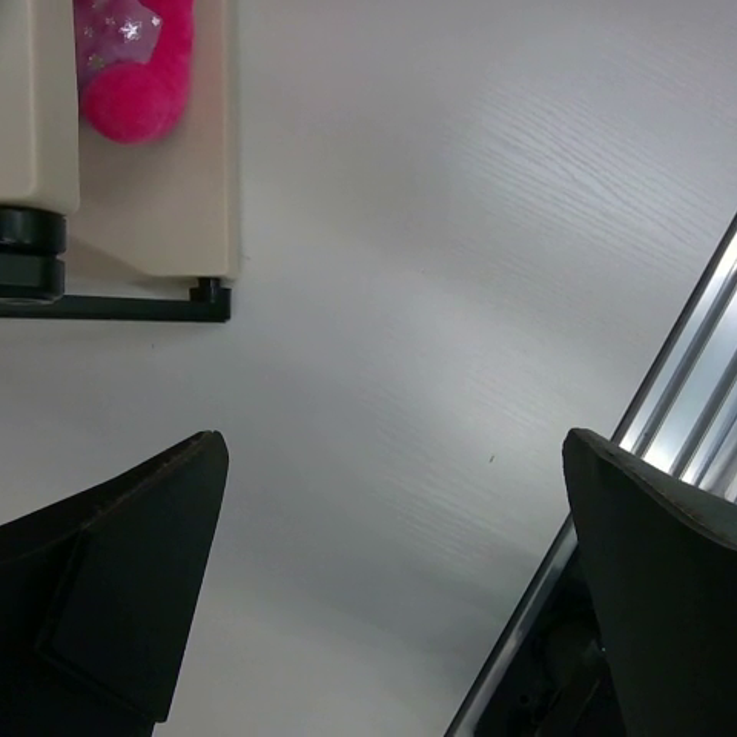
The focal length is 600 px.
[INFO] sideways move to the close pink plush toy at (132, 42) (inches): left 5.4
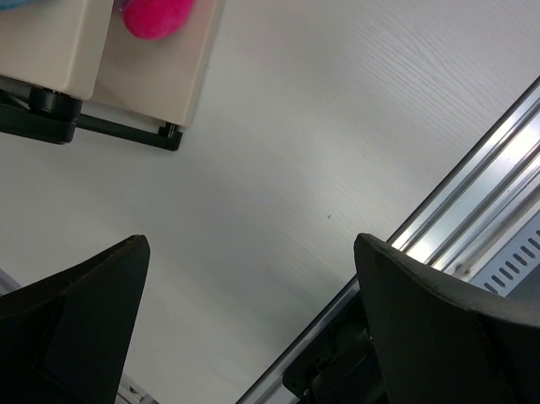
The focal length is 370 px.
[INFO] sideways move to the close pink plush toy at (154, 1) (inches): left 3.3
